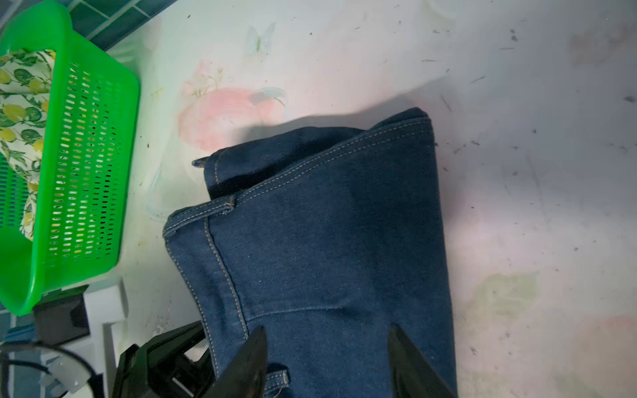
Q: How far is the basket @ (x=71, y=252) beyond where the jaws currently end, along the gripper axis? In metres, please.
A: 0.187 metres in the pointing direction.
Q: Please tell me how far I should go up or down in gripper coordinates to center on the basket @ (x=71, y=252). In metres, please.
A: Move 0.098 metres down.
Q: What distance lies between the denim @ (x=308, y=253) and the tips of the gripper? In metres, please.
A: Close to 0.082 metres.
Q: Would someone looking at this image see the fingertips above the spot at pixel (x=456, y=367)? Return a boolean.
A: True.
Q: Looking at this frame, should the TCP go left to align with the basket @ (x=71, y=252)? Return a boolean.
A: true
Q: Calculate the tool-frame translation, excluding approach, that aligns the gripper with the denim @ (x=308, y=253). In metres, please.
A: The gripper should go 0.010 metres left and 0.021 metres down.
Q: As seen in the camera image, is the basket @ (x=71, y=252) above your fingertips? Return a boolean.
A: True.
